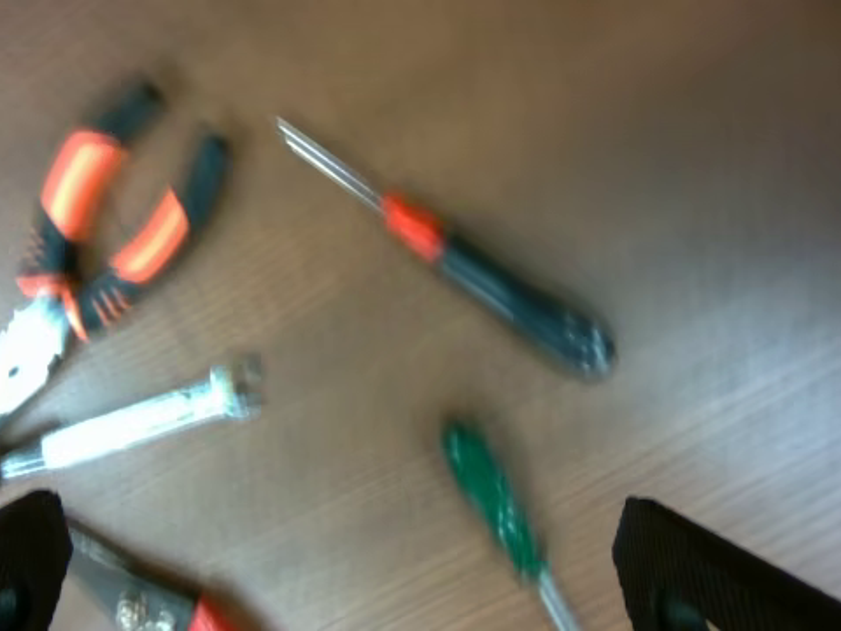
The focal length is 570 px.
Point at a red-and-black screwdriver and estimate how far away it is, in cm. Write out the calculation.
Location: (549, 323)
Opposite edges: (284, 137), (611, 364)
Size in the image = sqrt((611 - 284)**2 + (364 - 137)**2) = 398 px
Real size ~ 15.0 cm
Depth = focal length * real size / size in the image = 570 * 15.0 / 398 = 21.5 cm
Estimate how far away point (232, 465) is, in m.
0.23
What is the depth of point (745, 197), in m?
0.21
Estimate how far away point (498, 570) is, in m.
0.23
